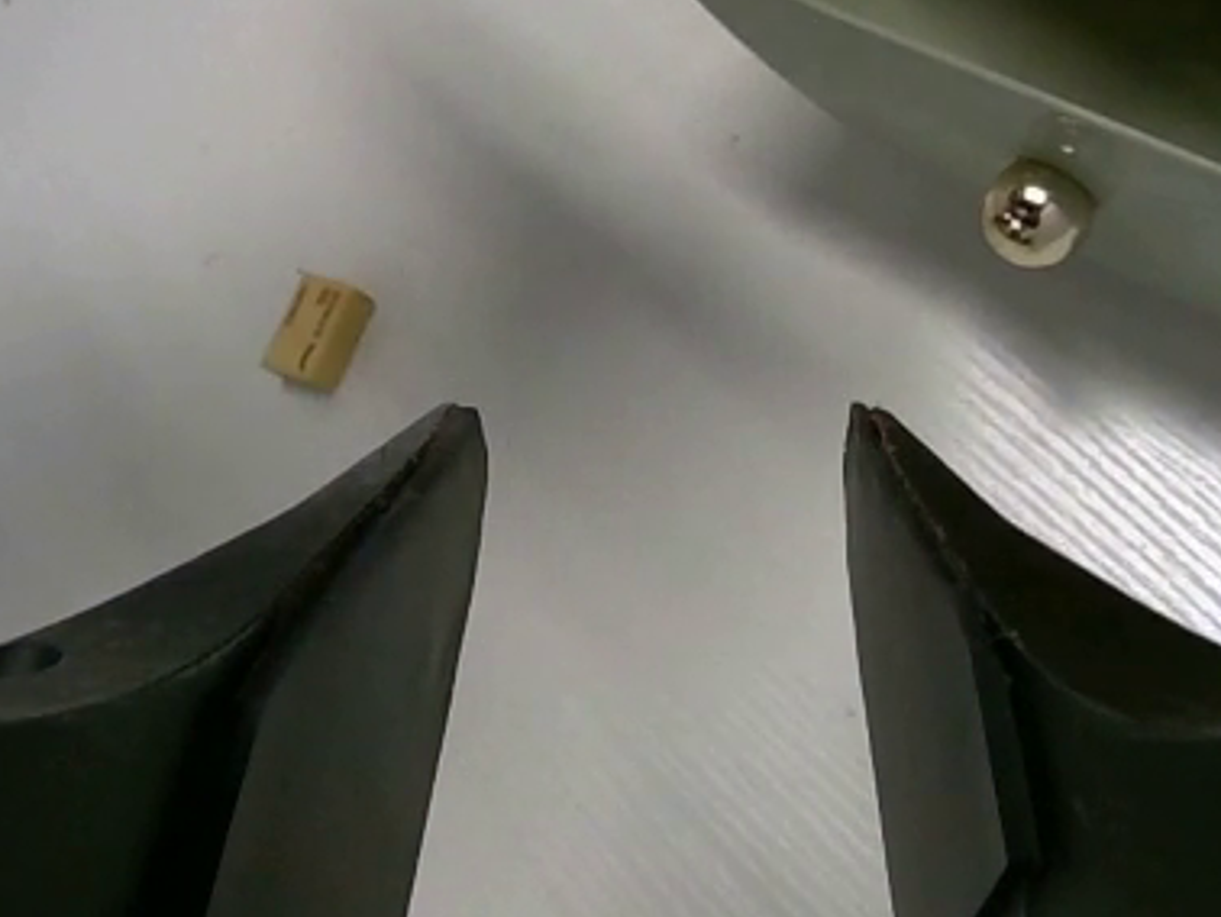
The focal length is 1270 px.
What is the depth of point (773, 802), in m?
0.295
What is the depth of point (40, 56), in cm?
51.0
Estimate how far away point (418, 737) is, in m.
0.118
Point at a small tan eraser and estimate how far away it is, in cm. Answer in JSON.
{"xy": [314, 343], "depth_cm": 38.3}
